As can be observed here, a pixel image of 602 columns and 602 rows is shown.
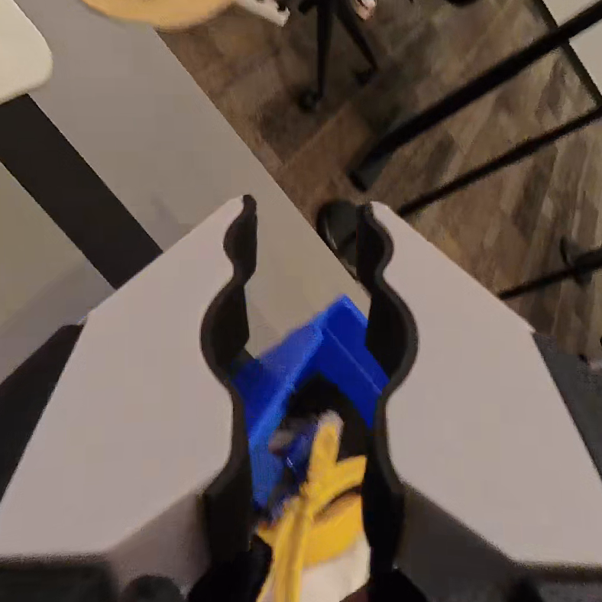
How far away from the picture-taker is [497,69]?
172.8 centimetres

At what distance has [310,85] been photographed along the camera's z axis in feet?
6.264

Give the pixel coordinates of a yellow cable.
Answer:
(321, 487)

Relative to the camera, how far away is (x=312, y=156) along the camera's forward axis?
1799 mm

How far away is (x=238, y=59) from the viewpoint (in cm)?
170.6
